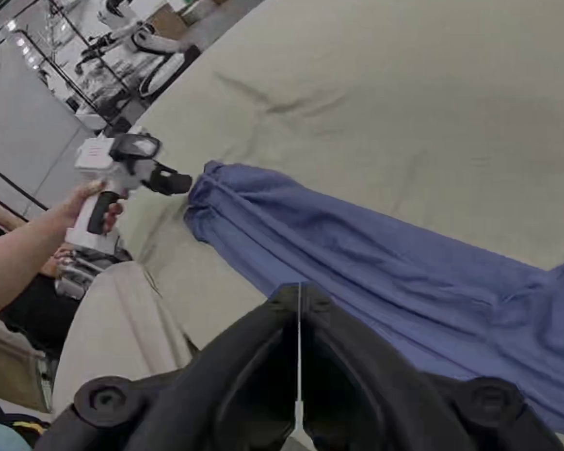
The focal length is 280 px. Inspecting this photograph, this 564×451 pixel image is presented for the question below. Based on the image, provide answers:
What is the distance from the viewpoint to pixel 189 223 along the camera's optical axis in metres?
0.47

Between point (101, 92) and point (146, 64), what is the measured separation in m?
1.35

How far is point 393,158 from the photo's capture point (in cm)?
33.4

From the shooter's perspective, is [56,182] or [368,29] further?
[56,182]

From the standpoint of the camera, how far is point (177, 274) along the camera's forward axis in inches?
17.16

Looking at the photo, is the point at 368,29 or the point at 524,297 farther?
the point at 368,29

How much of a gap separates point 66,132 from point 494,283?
2.25 m

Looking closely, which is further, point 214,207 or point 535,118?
point 214,207

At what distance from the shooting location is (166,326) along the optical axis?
14.96 inches

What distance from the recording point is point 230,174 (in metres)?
0.45

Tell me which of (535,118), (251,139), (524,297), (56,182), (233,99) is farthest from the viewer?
(56,182)

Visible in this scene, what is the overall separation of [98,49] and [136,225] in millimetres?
2093

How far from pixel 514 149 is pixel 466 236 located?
0.436ft

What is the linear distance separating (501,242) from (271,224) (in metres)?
0.28

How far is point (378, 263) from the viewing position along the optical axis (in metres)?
0.29

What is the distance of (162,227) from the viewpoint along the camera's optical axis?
52.2 centimetres

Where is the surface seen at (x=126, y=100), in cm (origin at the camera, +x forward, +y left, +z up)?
(375.0, 260.3, 191.6)

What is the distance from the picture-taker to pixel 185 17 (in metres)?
5.45

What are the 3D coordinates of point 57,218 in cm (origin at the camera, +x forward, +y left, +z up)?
(37.7, 38.4, -0.9)

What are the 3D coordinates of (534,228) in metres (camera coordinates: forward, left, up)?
(0.204, -0.254, -0.017)

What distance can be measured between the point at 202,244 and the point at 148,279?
11.9 cm

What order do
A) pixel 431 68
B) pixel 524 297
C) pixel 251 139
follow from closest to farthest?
pixel 524 297 → pixel 431 68 → pixel 251 139

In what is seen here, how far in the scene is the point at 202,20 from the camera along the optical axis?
5.30 metres
